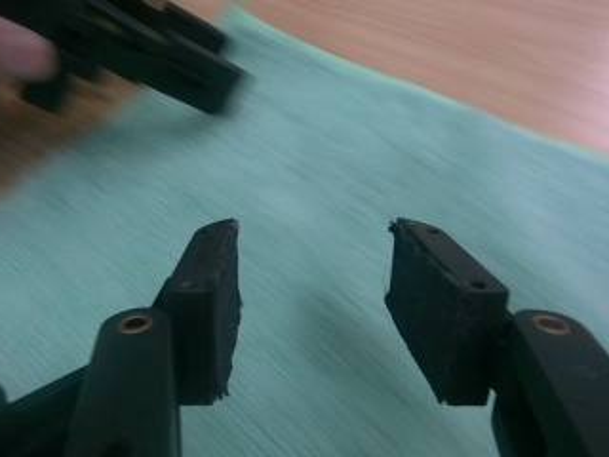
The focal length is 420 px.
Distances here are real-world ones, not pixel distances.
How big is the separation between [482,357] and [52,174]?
188mm

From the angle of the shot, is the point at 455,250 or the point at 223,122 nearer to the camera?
the point at 455,250

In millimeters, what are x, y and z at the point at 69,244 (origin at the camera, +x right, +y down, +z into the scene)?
(-94, 6, 160)

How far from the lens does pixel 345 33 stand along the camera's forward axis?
0.240 meters

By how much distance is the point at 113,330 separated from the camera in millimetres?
65

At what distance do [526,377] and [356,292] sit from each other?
84mm

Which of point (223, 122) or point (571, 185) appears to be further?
point (223, 122)

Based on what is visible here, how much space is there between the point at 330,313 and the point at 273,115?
0.105 meters

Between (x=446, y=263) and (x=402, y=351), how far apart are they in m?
0.061

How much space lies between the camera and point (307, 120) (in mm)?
197

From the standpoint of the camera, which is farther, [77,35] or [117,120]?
[117,120]

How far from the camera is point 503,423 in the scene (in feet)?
0.226

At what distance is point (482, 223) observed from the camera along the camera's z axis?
16.1 centimetres

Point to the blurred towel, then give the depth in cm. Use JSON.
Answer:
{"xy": [392, 143], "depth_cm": 18.8}

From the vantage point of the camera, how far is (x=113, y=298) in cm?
14.6

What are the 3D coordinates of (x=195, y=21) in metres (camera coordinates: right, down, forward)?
(-0.054, -0.101, 0.199)

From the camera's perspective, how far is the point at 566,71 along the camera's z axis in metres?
0.215

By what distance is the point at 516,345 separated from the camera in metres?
0.068
